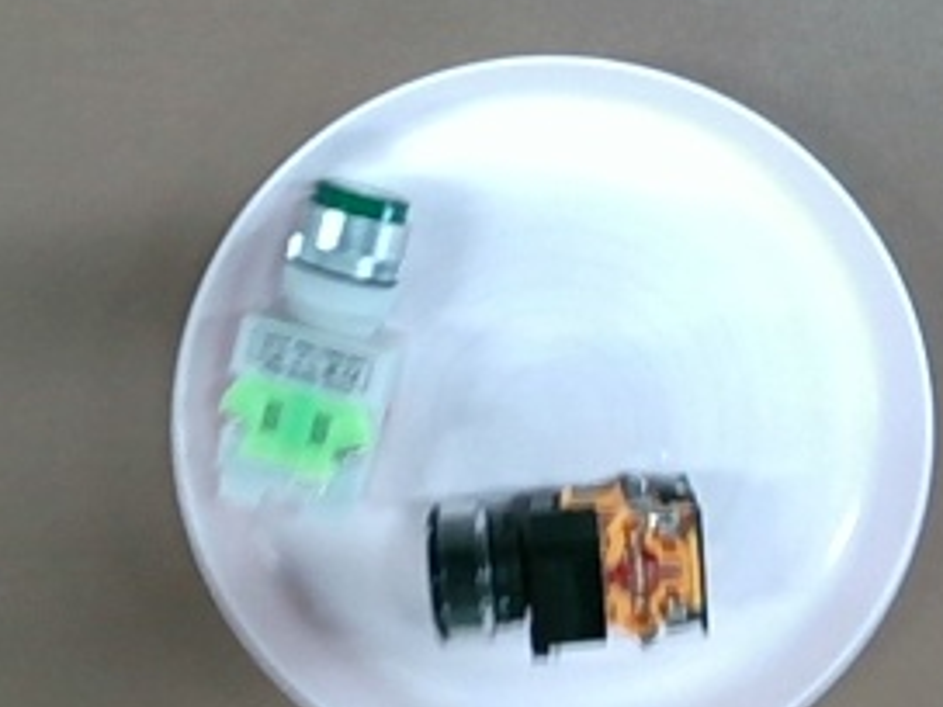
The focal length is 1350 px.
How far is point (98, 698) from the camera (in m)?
0.365
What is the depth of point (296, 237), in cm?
31.9
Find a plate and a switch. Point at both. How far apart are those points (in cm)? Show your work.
Plate: pixel (774, 278), depth ≈ 33.1 cm
Switch: pixel (573, 570), depth ≈ 32.2 cm
Offset across the image ≈ 8.6 cm
Depth offset = 33.1 − 32.2 = 0.9 cm
Total distance = √(offset across the image² + depth offset²) = √(8.6² + 0.9²) = 8.6 cm
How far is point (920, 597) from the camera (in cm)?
34.9
